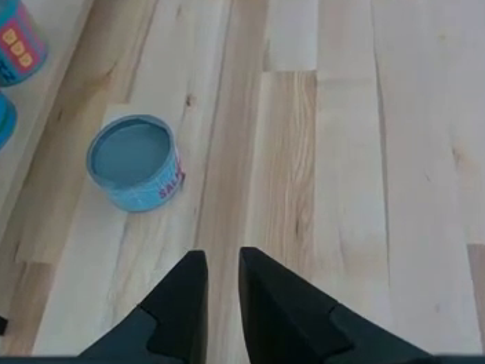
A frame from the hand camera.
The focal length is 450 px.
Is the gripper more to the left than the small salmon can at (134, 164) is?
a) Yes b) No
b

I want to know how far the small salmon can at (134, 164) is from the camera.
a) 0.15 m b) 0.32 m
b

